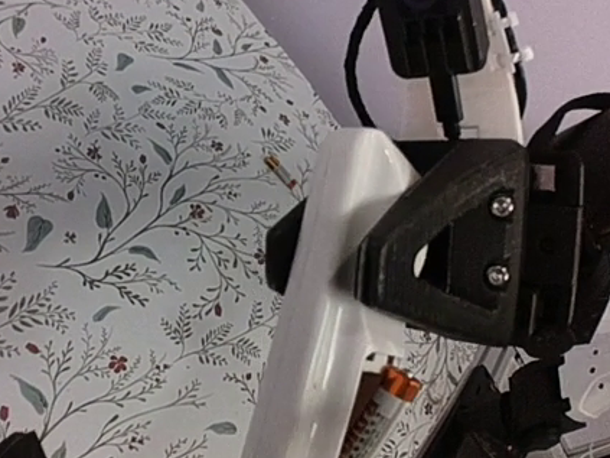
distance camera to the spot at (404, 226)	10.7 cm.
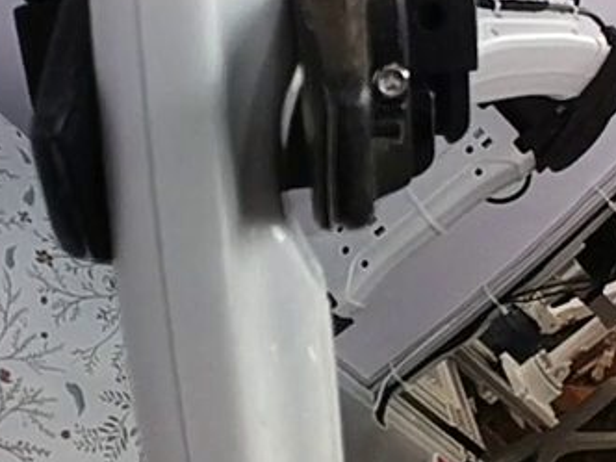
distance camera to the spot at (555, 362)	129.0 cm.
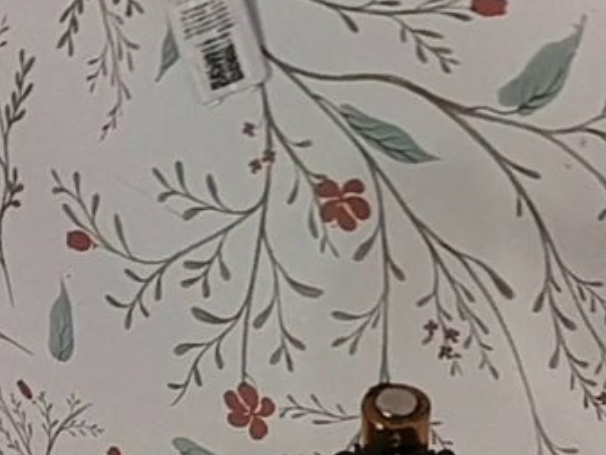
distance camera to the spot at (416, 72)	15.7 cm.
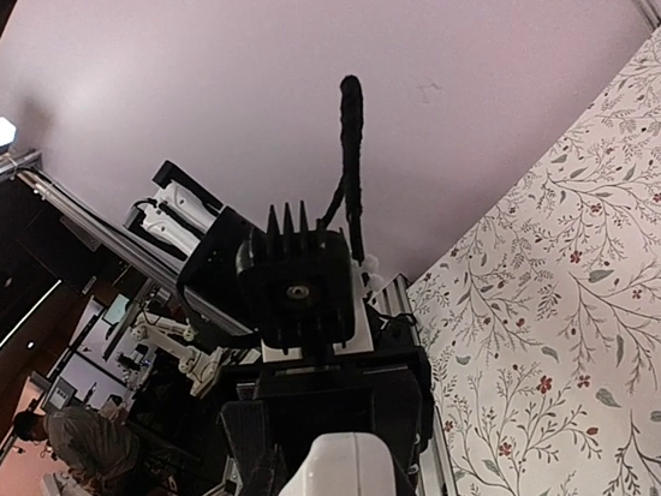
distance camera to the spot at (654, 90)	44.4 cm.
